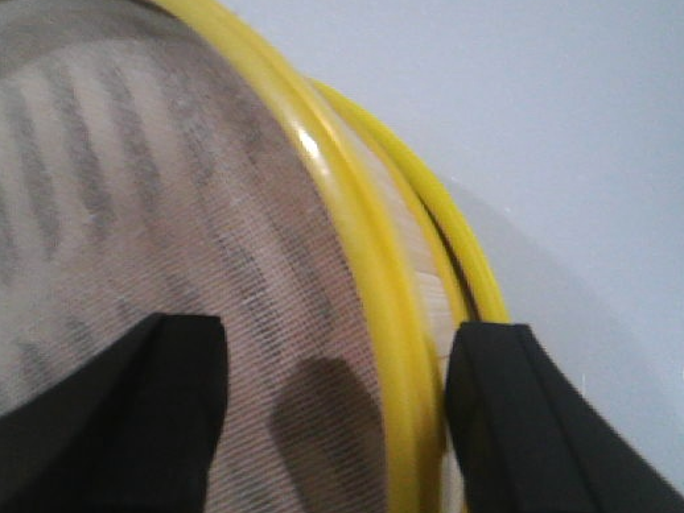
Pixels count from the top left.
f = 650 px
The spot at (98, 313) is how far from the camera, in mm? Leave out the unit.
175
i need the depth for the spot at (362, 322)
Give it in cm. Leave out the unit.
14.8
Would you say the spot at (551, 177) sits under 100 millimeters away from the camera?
no
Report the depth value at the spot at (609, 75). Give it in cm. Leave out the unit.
23.4
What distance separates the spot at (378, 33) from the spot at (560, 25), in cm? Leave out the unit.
6.8
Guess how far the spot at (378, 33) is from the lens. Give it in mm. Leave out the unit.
251
